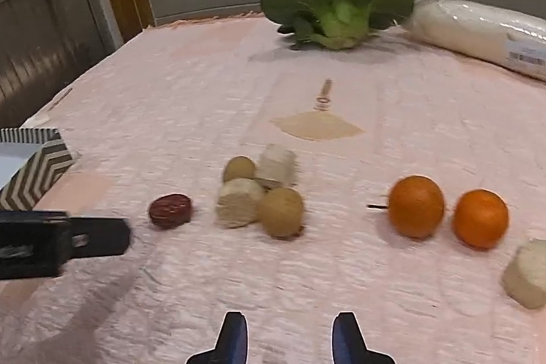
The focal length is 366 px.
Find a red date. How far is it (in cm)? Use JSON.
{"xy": [170, 210], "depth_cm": 21.9}
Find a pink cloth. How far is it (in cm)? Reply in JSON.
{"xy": [459, 142], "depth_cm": 24.9}
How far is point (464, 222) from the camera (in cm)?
17.9
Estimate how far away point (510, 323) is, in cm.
15.1
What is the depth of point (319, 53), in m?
0.39
